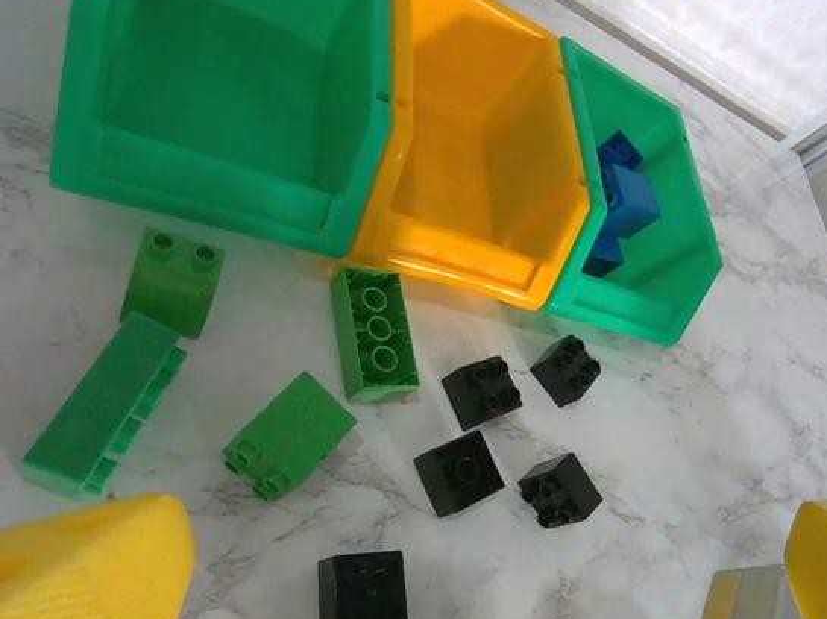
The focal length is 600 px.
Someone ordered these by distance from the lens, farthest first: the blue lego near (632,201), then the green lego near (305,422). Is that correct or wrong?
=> correct
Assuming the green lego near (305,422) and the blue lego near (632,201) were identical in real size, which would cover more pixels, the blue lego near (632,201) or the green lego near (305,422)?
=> the green lego
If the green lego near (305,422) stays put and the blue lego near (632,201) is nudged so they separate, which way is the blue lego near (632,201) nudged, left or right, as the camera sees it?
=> right
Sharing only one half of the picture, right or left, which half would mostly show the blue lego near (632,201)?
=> right
